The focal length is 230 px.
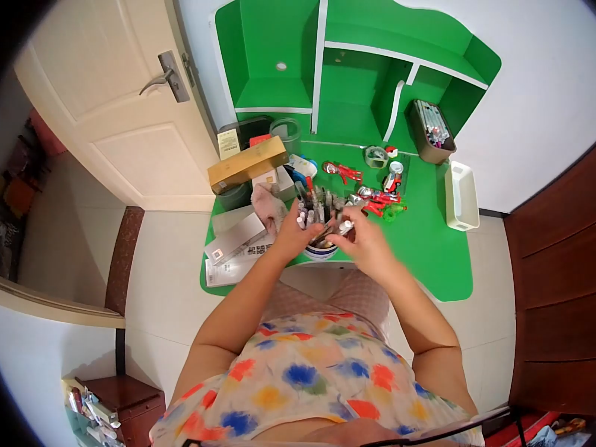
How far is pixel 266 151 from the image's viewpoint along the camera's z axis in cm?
45.4

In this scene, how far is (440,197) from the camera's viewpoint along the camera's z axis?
1.875 ft

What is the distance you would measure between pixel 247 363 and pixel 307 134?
24.02 inches

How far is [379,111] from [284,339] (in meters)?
0.738

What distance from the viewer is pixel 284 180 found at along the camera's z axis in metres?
0.525

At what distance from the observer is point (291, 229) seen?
1.374 ft

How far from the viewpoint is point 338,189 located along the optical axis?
1.916 feet

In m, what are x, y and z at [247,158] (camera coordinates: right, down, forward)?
(-0.107, -0.136, 0.457)

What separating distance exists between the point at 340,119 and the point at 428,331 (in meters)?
0.644

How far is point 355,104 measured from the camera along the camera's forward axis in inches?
26.64

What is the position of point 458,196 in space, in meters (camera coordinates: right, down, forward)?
(0.494, -0.089, 0.578)

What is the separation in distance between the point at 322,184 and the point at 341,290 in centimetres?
33.5

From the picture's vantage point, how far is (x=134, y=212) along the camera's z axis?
1395 mm

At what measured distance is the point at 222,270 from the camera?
493 mm

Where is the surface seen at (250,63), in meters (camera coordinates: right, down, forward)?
(-0.164, -0.515, 0.595)

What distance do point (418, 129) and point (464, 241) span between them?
0.378m

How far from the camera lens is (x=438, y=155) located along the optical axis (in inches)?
22.58

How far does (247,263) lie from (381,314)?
41.0 centimetres

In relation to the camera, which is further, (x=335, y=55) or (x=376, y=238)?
(x=335, y=55)
